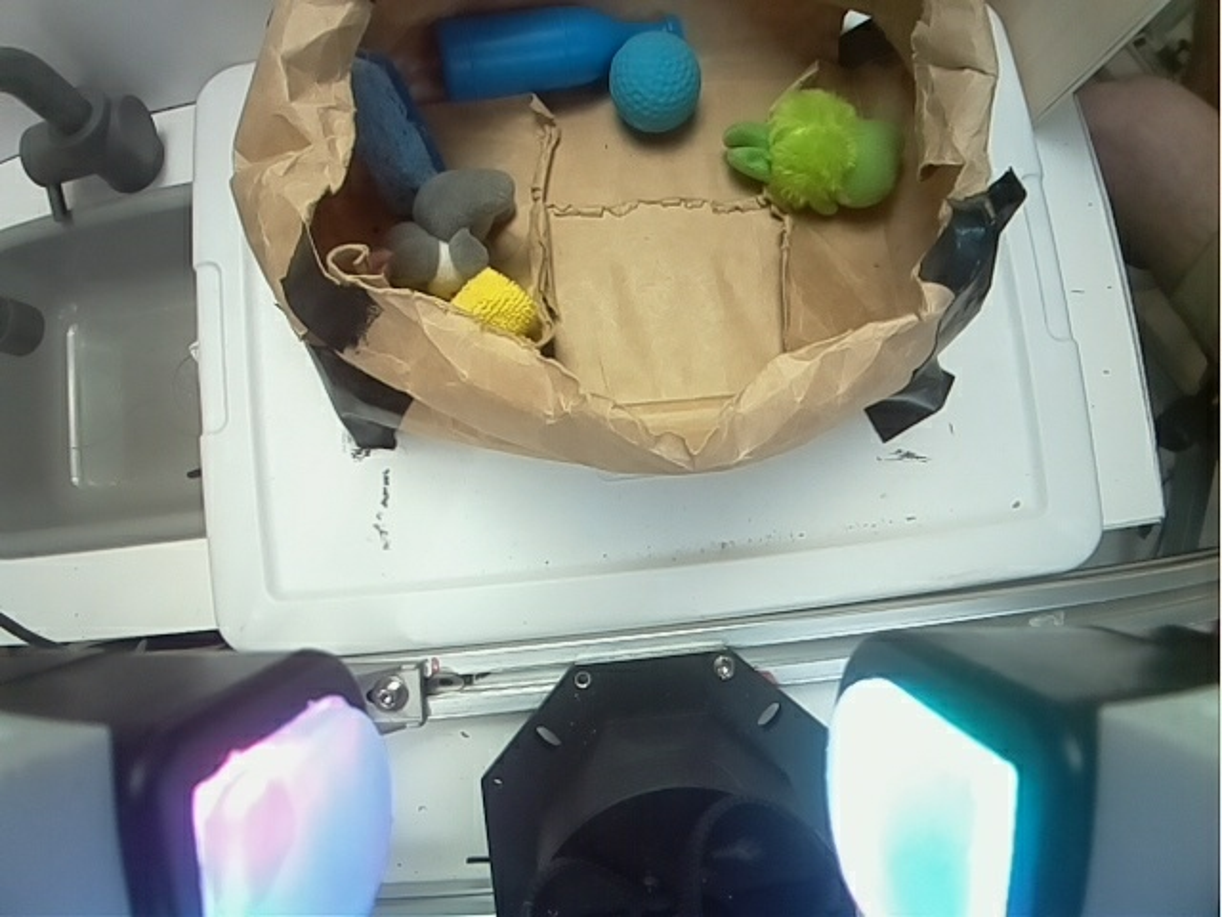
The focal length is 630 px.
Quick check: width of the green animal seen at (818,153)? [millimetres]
65 millimetres

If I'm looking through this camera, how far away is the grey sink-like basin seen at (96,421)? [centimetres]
34.6 centimetres

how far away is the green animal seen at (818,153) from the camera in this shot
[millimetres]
247 millimetres

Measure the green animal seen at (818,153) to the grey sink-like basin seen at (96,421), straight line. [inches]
15.7 inches

